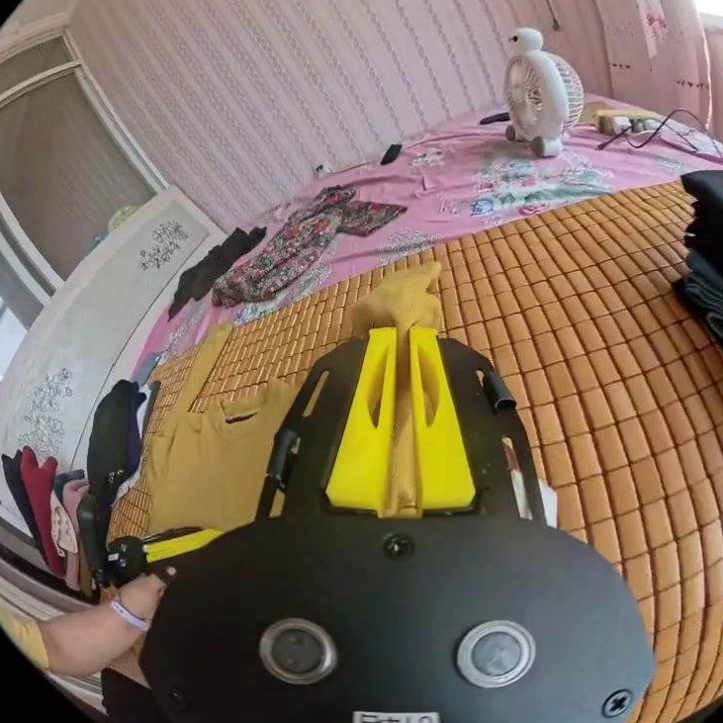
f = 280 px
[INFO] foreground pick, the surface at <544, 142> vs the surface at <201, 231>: the surface at <544, 142>
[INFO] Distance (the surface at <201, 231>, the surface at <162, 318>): 59.2 centimeters
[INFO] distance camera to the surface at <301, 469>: 6.9 centimeters
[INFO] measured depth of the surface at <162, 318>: 110.8 centimeters
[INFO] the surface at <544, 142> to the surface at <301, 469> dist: 66.0 centimeters
